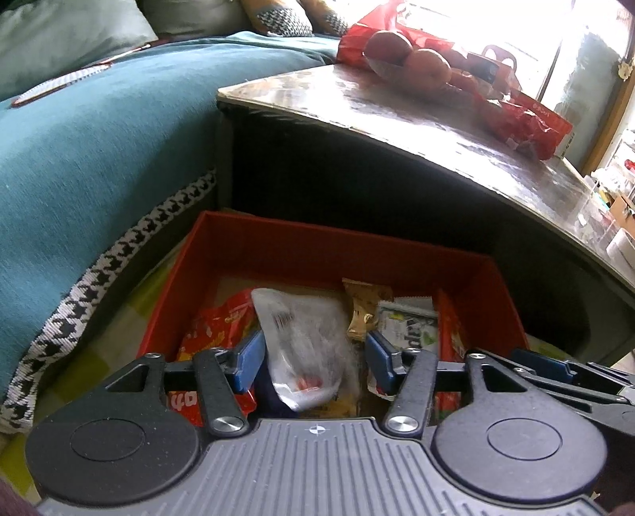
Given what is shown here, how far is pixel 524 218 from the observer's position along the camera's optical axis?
0.684ft

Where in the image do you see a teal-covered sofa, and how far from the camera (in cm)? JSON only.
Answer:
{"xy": [99, 139], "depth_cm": 16.2}

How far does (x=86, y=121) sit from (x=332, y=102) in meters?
0.235

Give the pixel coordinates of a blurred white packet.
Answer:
(302, 341)

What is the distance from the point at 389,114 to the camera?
28.2cm

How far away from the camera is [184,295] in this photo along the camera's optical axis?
0.206 meters

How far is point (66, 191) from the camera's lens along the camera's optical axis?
140 millimetres

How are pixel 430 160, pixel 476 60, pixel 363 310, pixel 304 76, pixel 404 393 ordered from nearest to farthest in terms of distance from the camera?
1. pixel 404 393
2. pixel 430 160
3. pixel 363 310
4. pixel 304 76
5. pixel 476 60

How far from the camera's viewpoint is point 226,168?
30.9 centimetres

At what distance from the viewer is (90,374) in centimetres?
18.0

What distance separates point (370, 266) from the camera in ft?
0.884

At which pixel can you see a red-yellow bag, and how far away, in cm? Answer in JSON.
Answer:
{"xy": [218, 330], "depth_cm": 18.2}

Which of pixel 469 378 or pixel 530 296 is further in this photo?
pixel 530 296

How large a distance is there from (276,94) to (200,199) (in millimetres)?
136

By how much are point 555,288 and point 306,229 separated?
0.877 ft

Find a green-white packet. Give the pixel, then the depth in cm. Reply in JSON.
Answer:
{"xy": [405, 326], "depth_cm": 22.5}

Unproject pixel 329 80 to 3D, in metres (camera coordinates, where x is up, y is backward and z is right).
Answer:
(0.264, -0.359, 0.019)

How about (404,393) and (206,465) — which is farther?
(404,393)

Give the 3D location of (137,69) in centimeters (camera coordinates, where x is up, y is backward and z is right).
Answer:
(28.1, -29.3, -25.4)

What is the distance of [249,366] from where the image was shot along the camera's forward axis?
4.19 inches

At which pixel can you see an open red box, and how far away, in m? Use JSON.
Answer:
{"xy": [318, 234], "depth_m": 0.249}

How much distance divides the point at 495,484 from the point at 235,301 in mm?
182

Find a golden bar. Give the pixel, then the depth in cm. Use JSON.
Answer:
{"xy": [363, 314], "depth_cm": 24.7}
